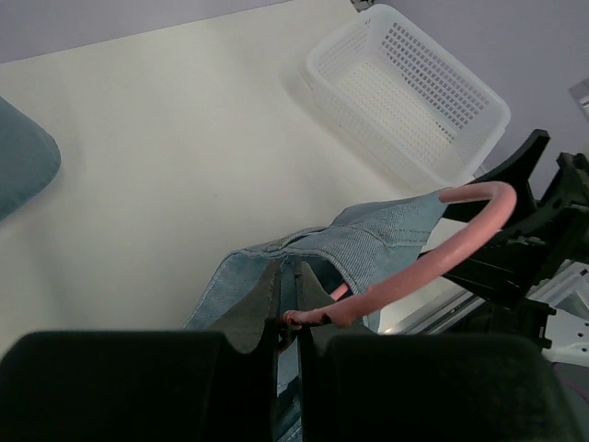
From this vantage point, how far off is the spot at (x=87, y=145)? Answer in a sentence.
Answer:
As far as I can tell, the spot at (x=87, y=145) is 23.3 inches from the camera.
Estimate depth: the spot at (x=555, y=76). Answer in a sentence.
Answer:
The spot at (x=555, y=76) lies at roughly 24.2 inches from the camera.
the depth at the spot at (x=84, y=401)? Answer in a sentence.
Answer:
The spot at (x=84, y=401) is at a depth of 1.2 inches.
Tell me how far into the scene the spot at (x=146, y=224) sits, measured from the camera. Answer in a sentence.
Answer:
The spot at (x=146, y=224) is at a depth of 22.3 inches.
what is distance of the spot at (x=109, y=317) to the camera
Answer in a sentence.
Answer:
The spot at (x=109, y=317) appears at a camera distance of 20.1 inches.
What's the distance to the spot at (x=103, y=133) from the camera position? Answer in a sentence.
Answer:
The picture puts the spot at (x=103, y=133) at a depth of 23.8 inches.
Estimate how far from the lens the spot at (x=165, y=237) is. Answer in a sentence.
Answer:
Seen from the camera, the spot at (x=165, y=237) lies at a depth of 22.3 inches.
